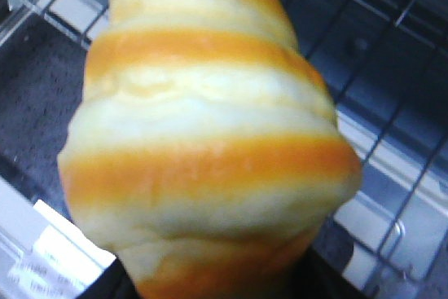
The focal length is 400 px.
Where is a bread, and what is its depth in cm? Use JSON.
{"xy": [207, 162], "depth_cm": 8.0}
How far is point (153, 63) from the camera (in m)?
0.091
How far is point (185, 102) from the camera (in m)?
0.086
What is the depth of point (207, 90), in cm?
8.7
